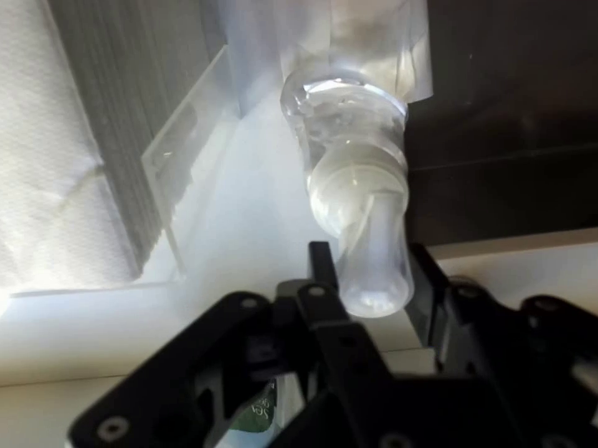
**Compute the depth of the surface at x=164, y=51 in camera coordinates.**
Approx. 18.3 centimeters

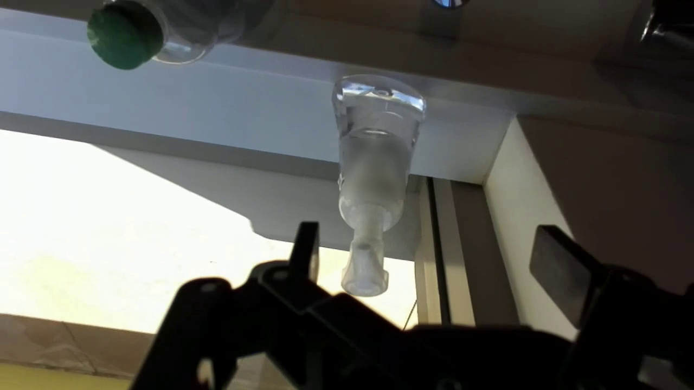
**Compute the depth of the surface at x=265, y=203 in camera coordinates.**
Approx. 64.2 centimeters

